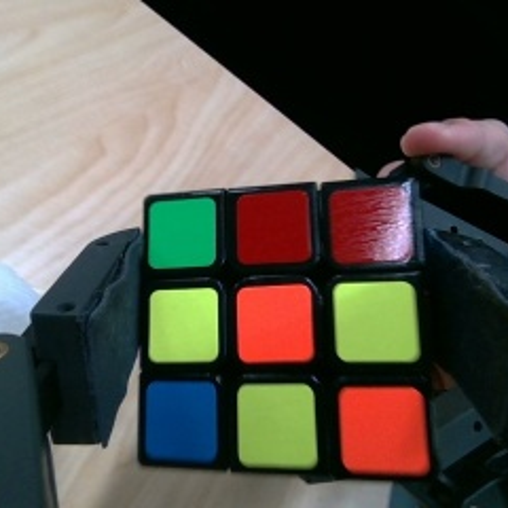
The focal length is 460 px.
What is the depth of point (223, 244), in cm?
9.6
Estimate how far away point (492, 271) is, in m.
0.08
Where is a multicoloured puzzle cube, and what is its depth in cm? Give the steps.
Position in the image: (286, 363)
Edges: (285, 185), (285, 470)
Size in pixels = 470 − 185 = 285 px
Real size ≈ 5.5 cm
Distance = focal length × real size ÷ size in pixels = 460 × 5.5 ÷ 285 = 8.9 cm
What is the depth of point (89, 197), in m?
0.26
